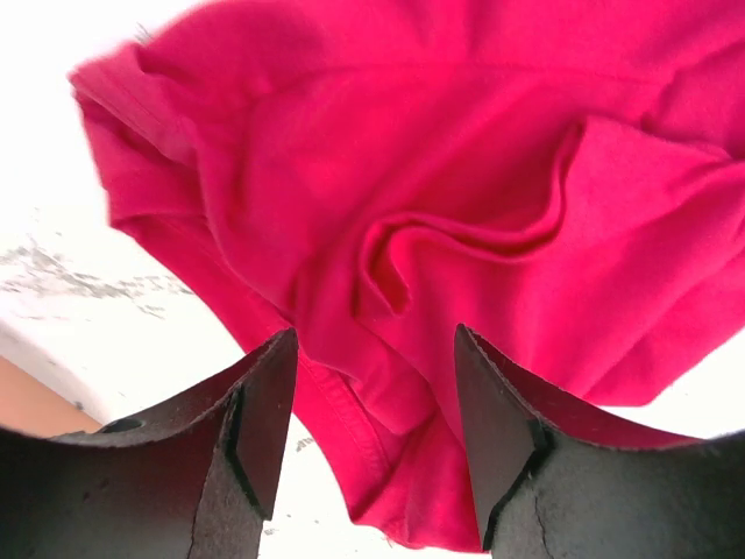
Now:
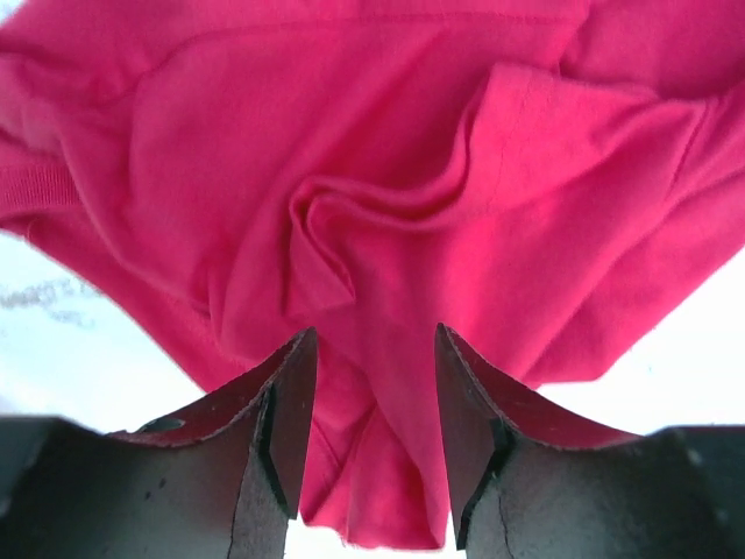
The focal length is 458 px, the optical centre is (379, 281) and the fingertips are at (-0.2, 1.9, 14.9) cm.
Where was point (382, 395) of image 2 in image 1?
[446, 404]
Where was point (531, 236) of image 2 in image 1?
[602, 272]
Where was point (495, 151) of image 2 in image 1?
[582, 195]
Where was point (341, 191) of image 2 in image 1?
[430, 219]
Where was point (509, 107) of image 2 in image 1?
[598, 156]
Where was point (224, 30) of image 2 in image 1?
[346, 65]
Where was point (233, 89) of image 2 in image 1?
[345, 118]
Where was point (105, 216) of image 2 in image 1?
[221, 223]
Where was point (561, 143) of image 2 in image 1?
[640, 192]
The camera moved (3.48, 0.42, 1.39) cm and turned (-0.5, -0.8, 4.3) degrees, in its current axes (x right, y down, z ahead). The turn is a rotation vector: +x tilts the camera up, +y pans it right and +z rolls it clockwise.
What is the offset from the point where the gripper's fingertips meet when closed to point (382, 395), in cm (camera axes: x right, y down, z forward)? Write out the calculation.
In image 1: (446, 404)
Lens distortion: small
Without the rotation = (446, 404) rotated by (0.5, 0.8, -4.3) degrees = (461, 394)
Disparity in x = 461 - 382 = 79 px
Pixels from centre = 461 - 379 = 82 px
Depth = (focal length * move right - pixels from centre * move ahead) / disparity = (458 * 3.48 - 82 * 1.39) / 79 = (1593.84 - 113.98) / 79 = 1479.86 / 79 = 18.7 cm
Right of the camera = (x - centre x) * depth / focal length = (382 - 379) * 18.7 / 458 = 0.1 cm
Down from the camera = (y - centre y) * depth / focal length = (395 - 281) * 18.7 / 458 = 4.7 cm
From the fingertips = (right, down, depth) - fingertips = (0.1, 4.7, 18.7) - (-0.2, 1.9, 14.9) = (0.3, 2.8, 3.8) cm
Is that point where the fingertips would close? no
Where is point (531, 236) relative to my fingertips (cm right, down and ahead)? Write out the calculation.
In image 1: (602, 272)
Lens distortion: small
Without the rotation = (602, 272) rotated by (0.5, 0.8, -4.3) degrees = (609, 251)
Disparity in x = 609 - 531 = 78 px
Pixels from centre = 609 - 379 = 230 px
Depth = (focal length * move right - pixels from centre * move ahead) / disparity = (458 * 3.48 - 230 * 1.39) / 78 = (1593.84 - 319.7) / 78 = 1274.14 / 78 = 16.3 cm
Right of the camera = (x - centre x) * depth / focal length = (531 - 379) * 16.3 / 458 = 5.4 cm
Down from the camera = (y - centre y) * depth / focal length = (236 - 281) * 16.3 / 458 = -1.6 cm
From the fingertips = (right, down, depth) - fingertips = (5.4, -1.6, 16.3) - (-0.2, 1.9, 14.9) = (5.6, -3.5, 1.4) cm
Is that point where the fingertips would close? no
